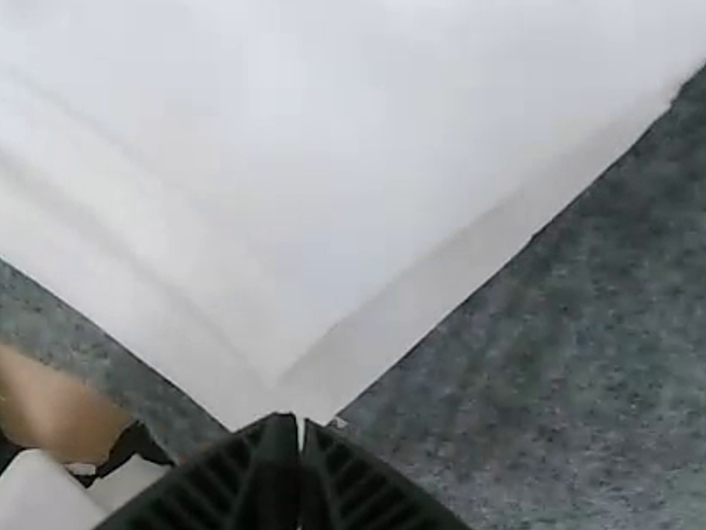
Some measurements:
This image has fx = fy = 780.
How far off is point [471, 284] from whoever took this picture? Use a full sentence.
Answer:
In this image, the depth of point [471, 284] is roughly 5.7 inches.
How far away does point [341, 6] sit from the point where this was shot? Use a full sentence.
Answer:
The camera is separated from point [341, 6] by 5.0 inches.
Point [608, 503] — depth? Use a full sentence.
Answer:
Measured from the camera, point [608, 503] is 6.5 inches away.
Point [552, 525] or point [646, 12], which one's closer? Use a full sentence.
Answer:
The nearer to the camera, of point [646, 12] and point [552, 525], is point [646, 12].
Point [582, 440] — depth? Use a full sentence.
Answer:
The distance from the camera to point [582, 440] is 6.2 inches.
